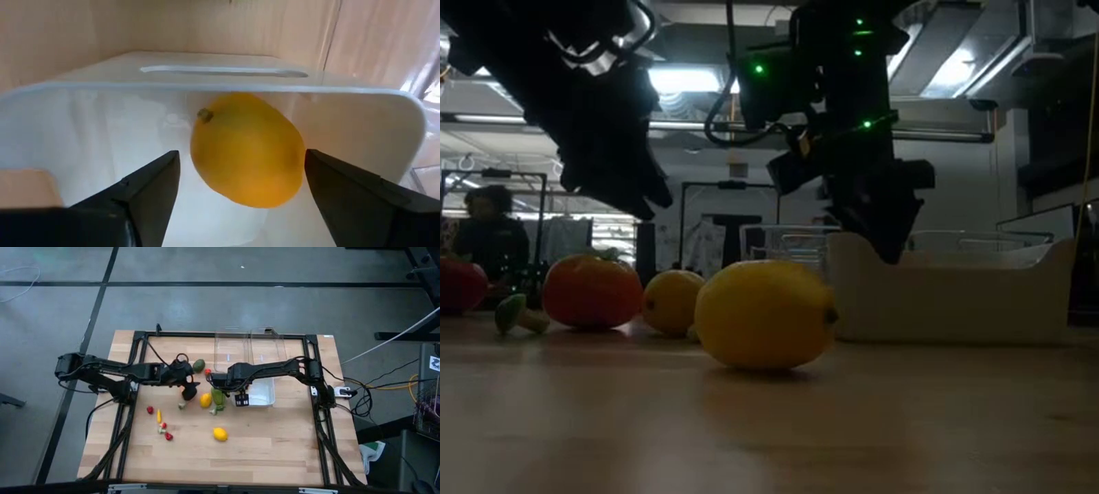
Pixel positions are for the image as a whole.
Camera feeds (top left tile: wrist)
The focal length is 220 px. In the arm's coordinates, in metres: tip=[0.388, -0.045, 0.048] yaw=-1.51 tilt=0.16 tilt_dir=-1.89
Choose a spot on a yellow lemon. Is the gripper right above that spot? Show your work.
Yellow lemon: pixel (248, 159)
Spot straight below the gripper: (241, 161)
Offset right in the image ~ 0.001 m
Offset up in the image ~ 0.005 m
Image right, in the arm's axes = (cos(yaw), sin(yaw)) = (cos(-1.51), sin(-1.51)) = (0.061, -0.998)
Image up, in the arm's axes = (-sin(yaw), cos(yaw)) = (0.998, 0.061)
Move = offset right * image right + offset up * image up = 0.001 * (0.061, -0.998) + 0.005 * (0.998, 0.061) = (0.005, -0.001) m
New position = tip + move = (0.388, -0.045) + (0.005, -0.001) = (0.393, -0.046) m
Distance to move = sqrt(0.005**2 + (-0.001)**2) = 0.005 m
Lined up (within 0.02 m)? 0.005 < 0.02, so yes
